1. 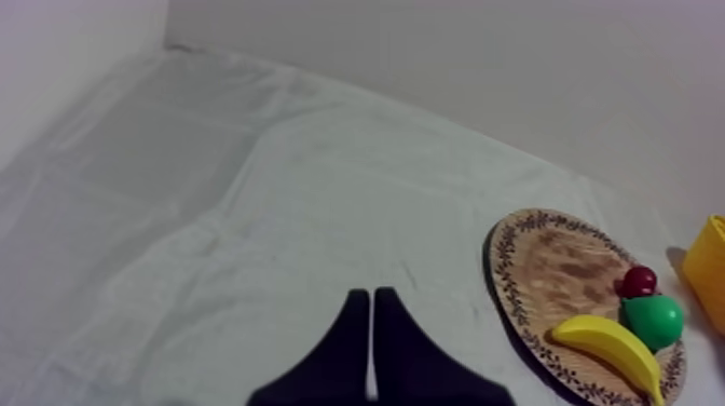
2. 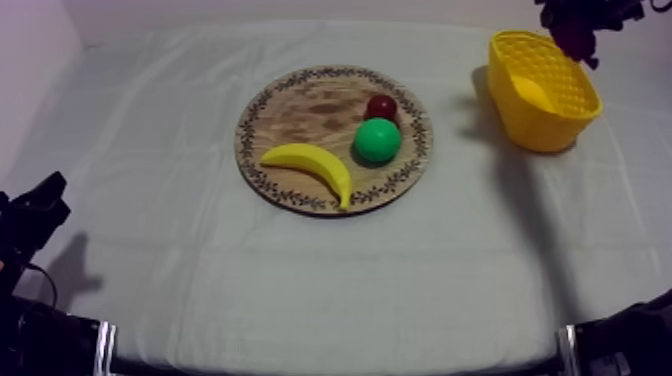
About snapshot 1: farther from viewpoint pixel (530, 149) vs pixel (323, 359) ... Pixel (530, 149)
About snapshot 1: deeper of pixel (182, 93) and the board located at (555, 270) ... Pixel (182, 93)
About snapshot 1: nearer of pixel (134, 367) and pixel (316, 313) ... Pixel (134, 367)
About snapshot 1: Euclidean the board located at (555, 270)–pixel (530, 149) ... 10.8 inches
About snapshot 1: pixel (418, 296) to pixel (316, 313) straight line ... 3.9 inches
